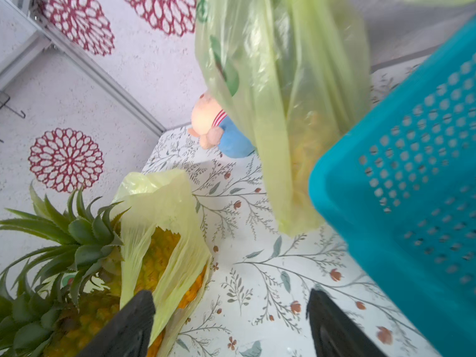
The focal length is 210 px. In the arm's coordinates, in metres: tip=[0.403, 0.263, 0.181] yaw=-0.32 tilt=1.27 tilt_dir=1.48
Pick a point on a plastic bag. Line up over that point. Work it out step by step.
Plastic bag: at (282, 54)
Where the gripper would land: (336, 347)
Error right in the picture ≈ 0.058 m, ignoring height (the point only appears left of the landing spot because of the viewpoint)
Error up in the picture ≈ 0.145 m
Picture right, in the arm's axes = (cos(yaw), sin(yaw)) = (cos(-0.32), sin(-0.32)) = (0.949, -0.315)
Picture up, in the arm's axes = (-sin(yaw), cos(yaw)) = (0.315, 0.949)
Move = error right * picture right + error up * picture up = 0.058 * (0.949, -0.315) + 0.145 * (0.315, 0.949) = (0.101, 0.119) m
New position = tip + move = (0.403, 0.263) + (0.101, 0.119) = (0.504, 0.382) m
Length of the move = sqrt(0.101^2 + 0.119^2) = 0.156 m
Lined up before the move (within 0.02 m)? 0.156 >= 0.02, so no
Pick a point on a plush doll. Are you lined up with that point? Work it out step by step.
Plush doll: at (218, 132)
Where the gripper would land: (336, 347)
Error right in the picture ≈ -0.077 m
Error up in the picture ≈ 0.264 m
Picture right, in the arm's axes = (cos(yaw), sin(yaw)) = (cos(-0.32), sin(-0.32)) = (0.949, -0.315)
Picture up, in the arm's axes = (-sin(yaw), cos(yaw)) = (0.315, 0.949)
Move = error right * picture right + error up * picture up = -0.077 * (0.949, -0.315) + 0.264 * (0.315, 0.949) = (0.010, 0.275) m
New position = tip + move = (0.403, 0.263) + (0.010, 0.275) = (0.413, 0.538) m
Length of the move = sqrt(0.010^2 + 0.275^2) = 0.275 m
Lined up (within 0.02 m)? 0.275 >= 0.02, so no
